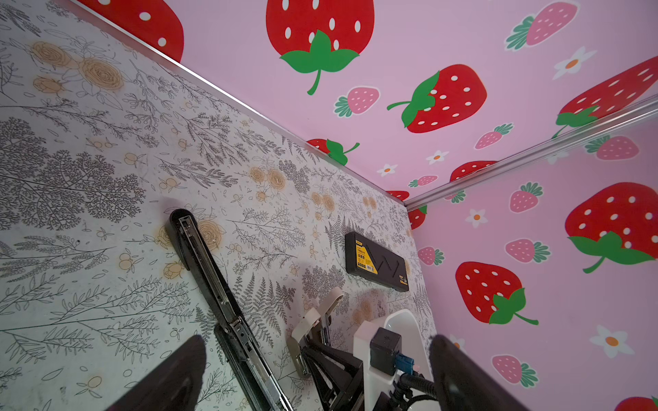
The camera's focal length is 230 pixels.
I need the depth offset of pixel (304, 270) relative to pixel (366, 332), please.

156 millimeters

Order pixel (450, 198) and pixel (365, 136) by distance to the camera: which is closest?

Pixel (365, 136)

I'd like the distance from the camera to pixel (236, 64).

400 millimeters

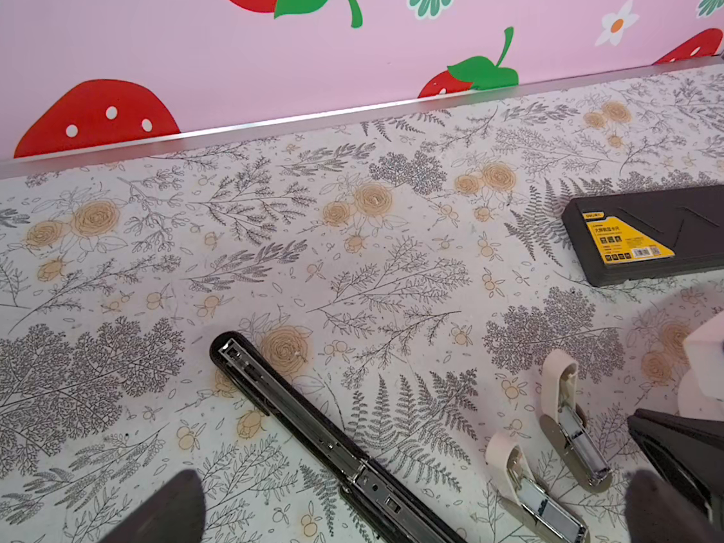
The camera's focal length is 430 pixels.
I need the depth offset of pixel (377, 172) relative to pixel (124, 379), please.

102 millimeters

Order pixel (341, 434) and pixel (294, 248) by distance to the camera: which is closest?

Pixel (341, 434)

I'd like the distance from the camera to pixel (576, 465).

323 millimeters

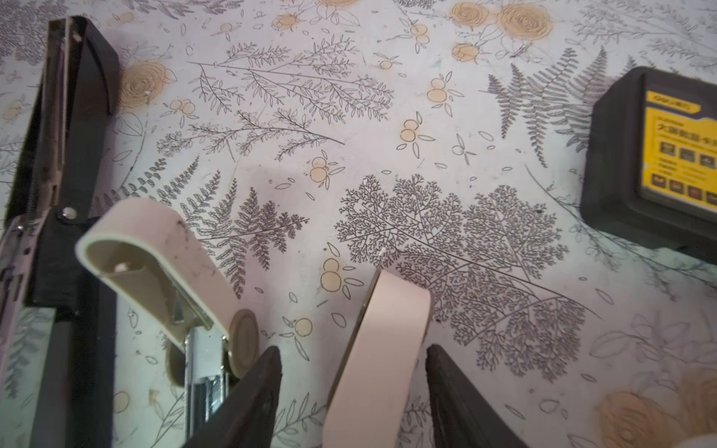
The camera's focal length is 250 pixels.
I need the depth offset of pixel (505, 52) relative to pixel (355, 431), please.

103 millimeters

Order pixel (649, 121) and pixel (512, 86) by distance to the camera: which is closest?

Pixel (649, 121)

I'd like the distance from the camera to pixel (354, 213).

142 millimeters

